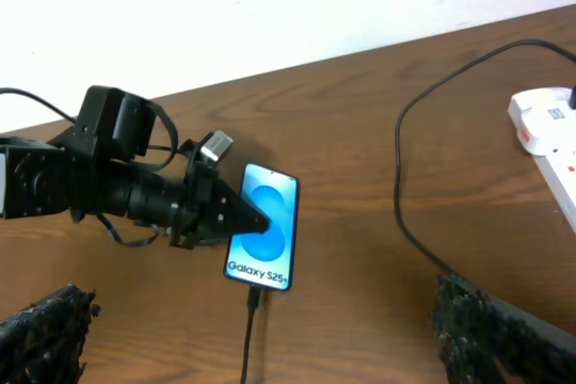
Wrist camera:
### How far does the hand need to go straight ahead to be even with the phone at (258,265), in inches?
The phone at (258,265): 9.8 in.

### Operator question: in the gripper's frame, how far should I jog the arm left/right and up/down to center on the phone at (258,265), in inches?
The gripper should go 0.2 in right and 6.6 in down.

